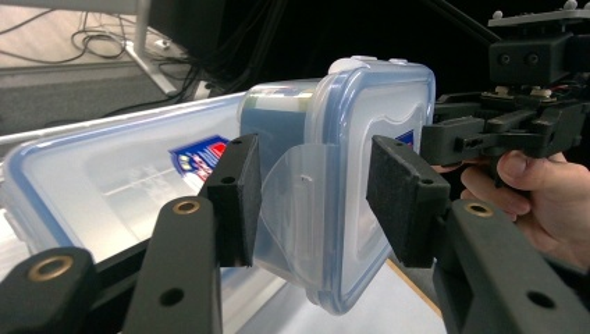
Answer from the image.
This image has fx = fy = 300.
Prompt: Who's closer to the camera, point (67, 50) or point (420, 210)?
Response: point (420, 210)

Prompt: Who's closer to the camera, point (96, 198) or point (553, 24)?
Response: point (96, 198)

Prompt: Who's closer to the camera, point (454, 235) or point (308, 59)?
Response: point (454, 235)

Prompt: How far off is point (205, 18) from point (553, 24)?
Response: 1791 mm

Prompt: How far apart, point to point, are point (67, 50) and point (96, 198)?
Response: 1858 mm

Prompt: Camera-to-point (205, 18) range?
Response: 1694 mm

